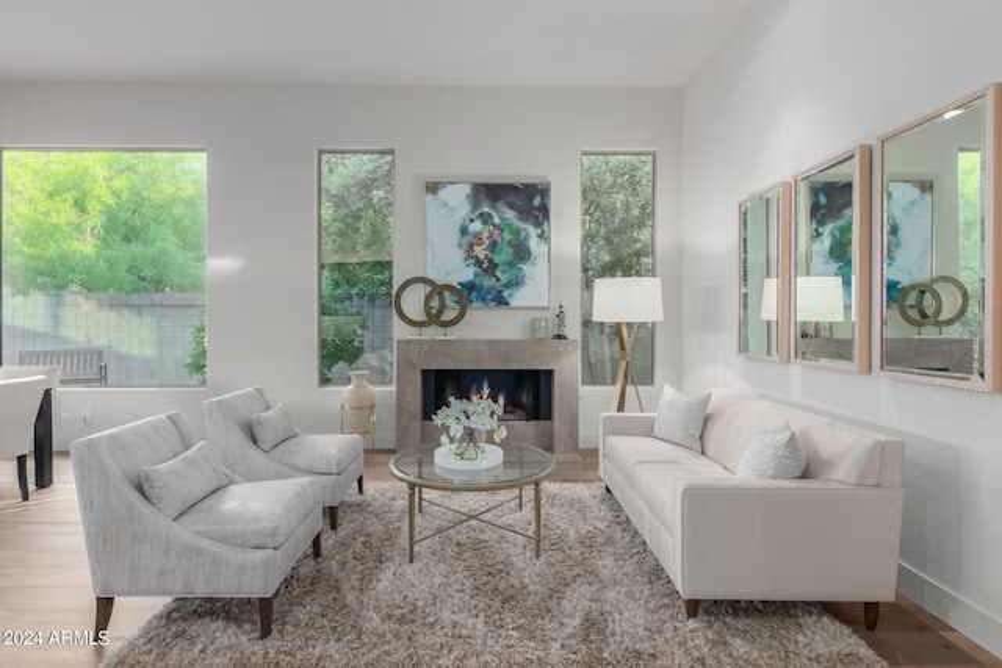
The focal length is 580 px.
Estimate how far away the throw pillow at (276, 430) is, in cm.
342.4
